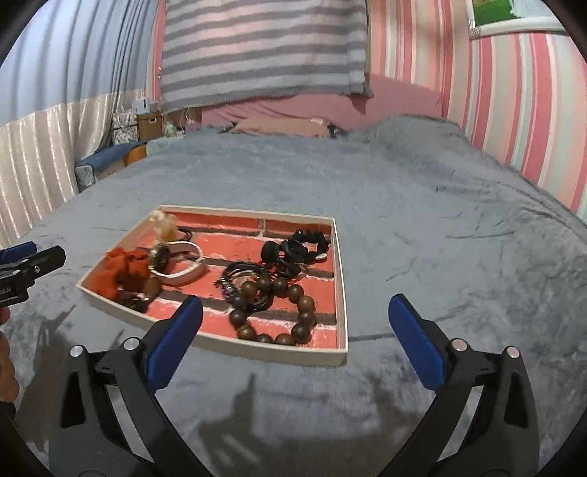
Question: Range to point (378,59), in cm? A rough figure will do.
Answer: approximately 136 cm

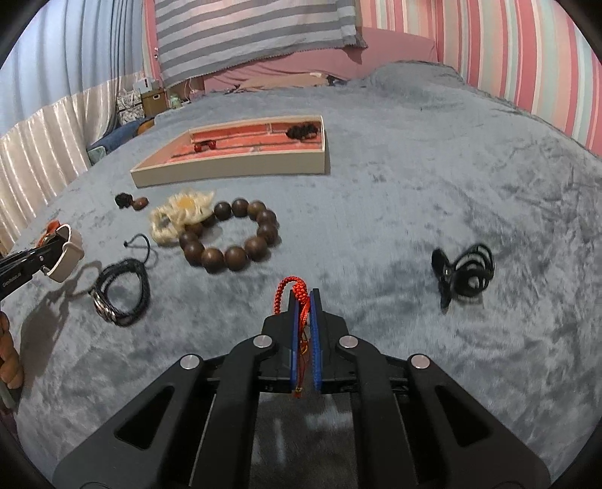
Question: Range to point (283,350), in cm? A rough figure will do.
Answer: approximately 7 cm

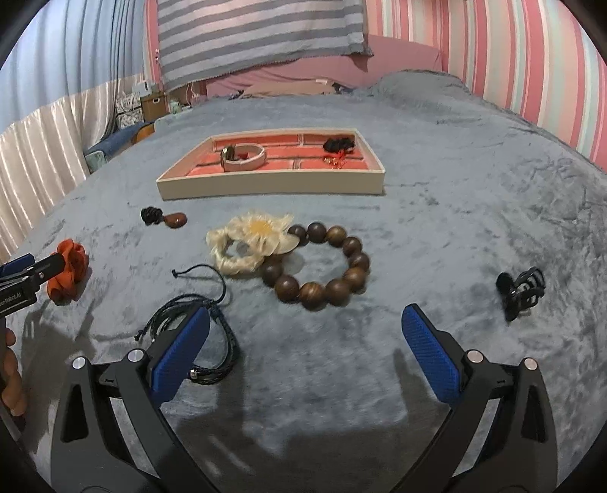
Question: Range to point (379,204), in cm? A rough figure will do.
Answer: approximately 29 cm

